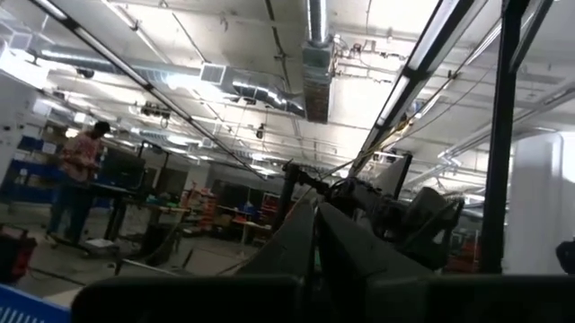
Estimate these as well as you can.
**Distance of point <231, 222> from camera < 40 ft?**
Yes.

**Say the depth of point <210, 71>. Roughly is fine. Tell me briefly.**
Point <210, 71> sits about 12 ft away.

**What is the distance between the camera and point <296, 149>? Roughly is fine. Tell me briefly.**
Somewhere near 18 ft.

**What's the camera's distance to point <214, 178>? Roughly is fine. Tell me briefly.**
The depth is 17 ft.

**Point <240, 166> — depth? Roughly is fine. Tell me briefly.**
Around 17 ft.

